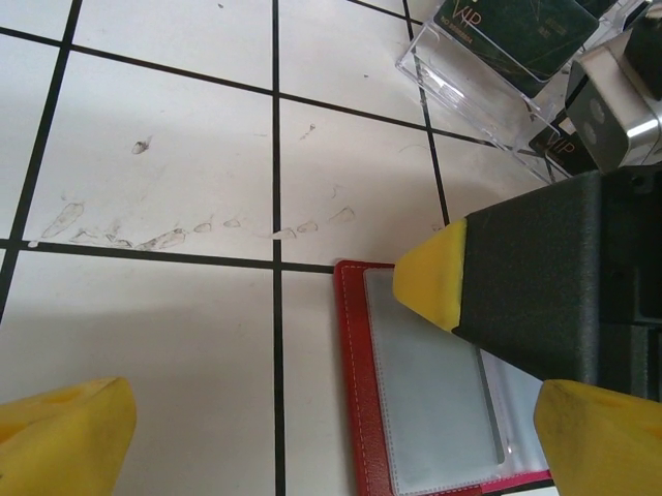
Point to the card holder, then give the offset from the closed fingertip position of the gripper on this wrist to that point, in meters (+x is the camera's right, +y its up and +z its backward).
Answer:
(414,403), offset (0.036, -0.033, -0.085)

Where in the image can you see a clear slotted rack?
(455,89)

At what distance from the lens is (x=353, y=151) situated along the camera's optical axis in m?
0.228

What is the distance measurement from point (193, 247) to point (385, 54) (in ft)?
0.618

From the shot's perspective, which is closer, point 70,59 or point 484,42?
point 70,59

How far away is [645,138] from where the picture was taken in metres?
0.147

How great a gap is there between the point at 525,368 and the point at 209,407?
11.1cm

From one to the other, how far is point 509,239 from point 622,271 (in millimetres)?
29

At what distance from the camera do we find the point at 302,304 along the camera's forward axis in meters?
0.182

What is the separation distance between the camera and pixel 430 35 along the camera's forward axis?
27.6cm

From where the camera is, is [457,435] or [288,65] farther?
[288,65]

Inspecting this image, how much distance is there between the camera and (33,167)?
0.162 meters

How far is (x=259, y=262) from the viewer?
0.182 metres

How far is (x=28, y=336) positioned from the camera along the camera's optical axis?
140 mm

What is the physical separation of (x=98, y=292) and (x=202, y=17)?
6.41 inches

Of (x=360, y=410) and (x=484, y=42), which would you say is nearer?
(x=360, y=410)

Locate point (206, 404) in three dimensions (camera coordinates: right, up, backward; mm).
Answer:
(-46, -58, -153)

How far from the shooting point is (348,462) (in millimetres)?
164

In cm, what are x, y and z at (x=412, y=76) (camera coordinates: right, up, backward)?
(5.5, 11.6, -27.2)
